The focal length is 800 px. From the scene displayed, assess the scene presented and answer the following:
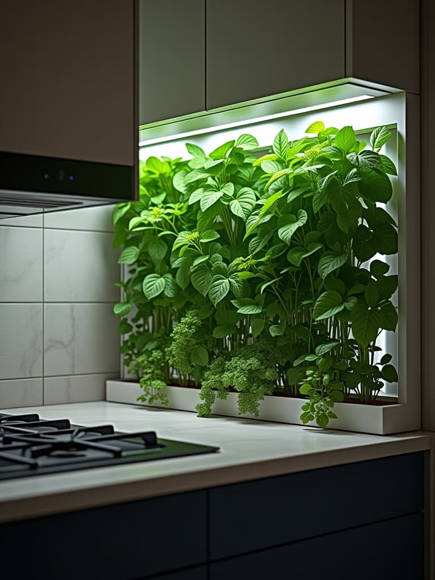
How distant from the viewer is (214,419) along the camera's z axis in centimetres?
219

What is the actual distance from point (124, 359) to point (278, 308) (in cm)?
70

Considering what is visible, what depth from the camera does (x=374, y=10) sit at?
187cm

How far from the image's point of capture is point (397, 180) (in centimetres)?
197

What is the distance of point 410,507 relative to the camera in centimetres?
187

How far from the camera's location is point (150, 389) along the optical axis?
8.07ft

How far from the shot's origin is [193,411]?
2.33 metres

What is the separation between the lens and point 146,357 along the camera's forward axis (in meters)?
2.43

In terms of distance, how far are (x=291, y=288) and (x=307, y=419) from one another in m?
0.36

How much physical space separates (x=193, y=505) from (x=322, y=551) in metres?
0.37

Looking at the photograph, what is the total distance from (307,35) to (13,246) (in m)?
1.07

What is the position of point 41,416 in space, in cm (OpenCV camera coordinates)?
(-49, 35, 224)

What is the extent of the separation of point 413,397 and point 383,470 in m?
0.23

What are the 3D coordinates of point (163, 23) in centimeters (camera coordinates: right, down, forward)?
(-15, -76, 227)

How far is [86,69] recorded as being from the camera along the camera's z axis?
1755 millimetres

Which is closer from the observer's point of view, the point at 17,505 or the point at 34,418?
the point at 17,505

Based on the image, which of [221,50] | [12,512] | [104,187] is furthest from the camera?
[221,50]

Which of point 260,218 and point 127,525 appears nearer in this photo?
point 127,525

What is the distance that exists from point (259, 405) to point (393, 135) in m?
0.78

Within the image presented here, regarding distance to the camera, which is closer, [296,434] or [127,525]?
[127,525]

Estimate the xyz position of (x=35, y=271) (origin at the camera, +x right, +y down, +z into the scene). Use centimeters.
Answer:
(-56, -6, 244)

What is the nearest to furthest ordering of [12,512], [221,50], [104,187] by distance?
[12,512] < [104,187] < [221,50]

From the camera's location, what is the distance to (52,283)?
97.7 inches
